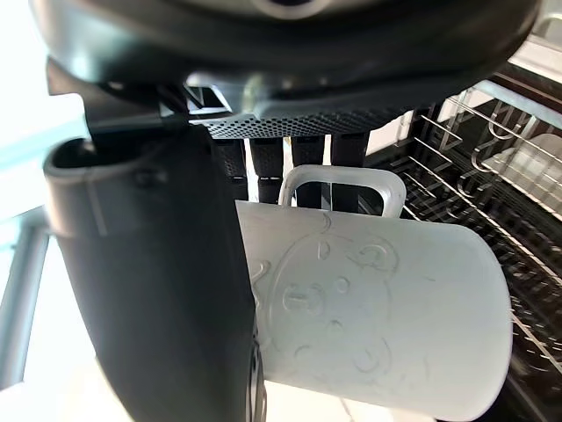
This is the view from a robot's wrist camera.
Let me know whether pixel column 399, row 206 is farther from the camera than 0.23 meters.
No

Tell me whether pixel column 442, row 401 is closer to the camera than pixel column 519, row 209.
Yes

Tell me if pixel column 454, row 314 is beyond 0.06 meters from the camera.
Yes

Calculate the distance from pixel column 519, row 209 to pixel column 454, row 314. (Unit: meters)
Approx. 0.530 meters

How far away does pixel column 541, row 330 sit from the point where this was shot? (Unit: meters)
Approx. 0.365 meters

